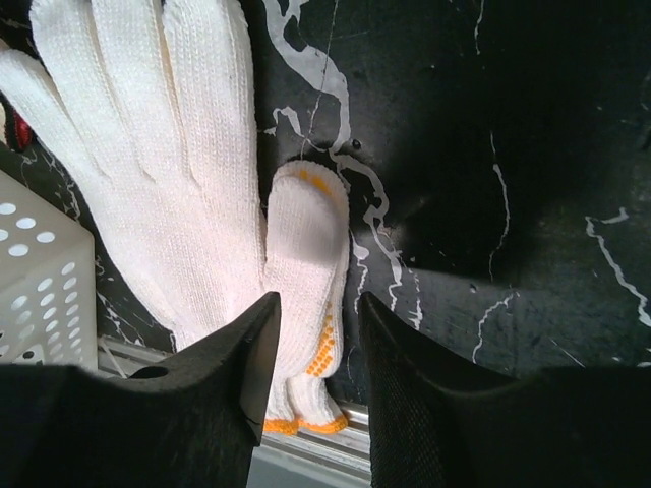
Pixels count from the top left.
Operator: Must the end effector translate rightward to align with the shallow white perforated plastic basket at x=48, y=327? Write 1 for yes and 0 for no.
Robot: 0
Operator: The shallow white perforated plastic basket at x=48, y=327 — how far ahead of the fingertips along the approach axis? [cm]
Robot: 4.1 cm
